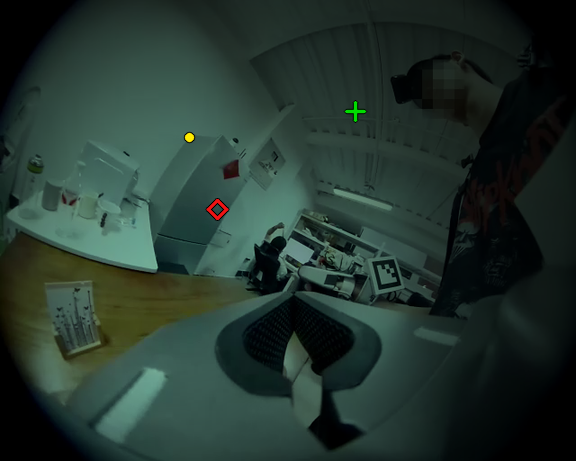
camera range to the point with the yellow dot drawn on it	1.02 meters
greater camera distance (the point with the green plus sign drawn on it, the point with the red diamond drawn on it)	the point with the green plus sign drawn on it
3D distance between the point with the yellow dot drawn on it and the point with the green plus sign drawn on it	2.02 meters
